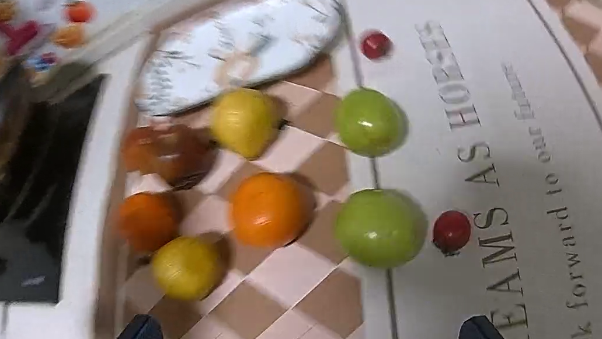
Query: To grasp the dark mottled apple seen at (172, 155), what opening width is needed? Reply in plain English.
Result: I'd estimate 0.055m.
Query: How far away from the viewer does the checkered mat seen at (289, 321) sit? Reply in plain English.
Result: 0.273m, roughly.
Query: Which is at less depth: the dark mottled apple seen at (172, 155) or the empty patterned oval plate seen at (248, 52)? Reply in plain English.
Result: The dark mottled apple, it seems.
